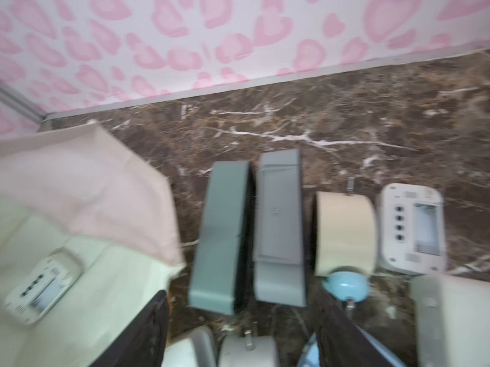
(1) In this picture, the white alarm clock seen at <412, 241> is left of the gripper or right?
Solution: right
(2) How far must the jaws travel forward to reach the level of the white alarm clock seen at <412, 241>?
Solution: 10.7 centimetres
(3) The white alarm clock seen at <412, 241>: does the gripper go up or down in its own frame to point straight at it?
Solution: down
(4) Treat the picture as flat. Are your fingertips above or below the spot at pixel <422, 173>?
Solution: below
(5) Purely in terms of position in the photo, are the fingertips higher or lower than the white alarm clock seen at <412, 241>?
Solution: lower
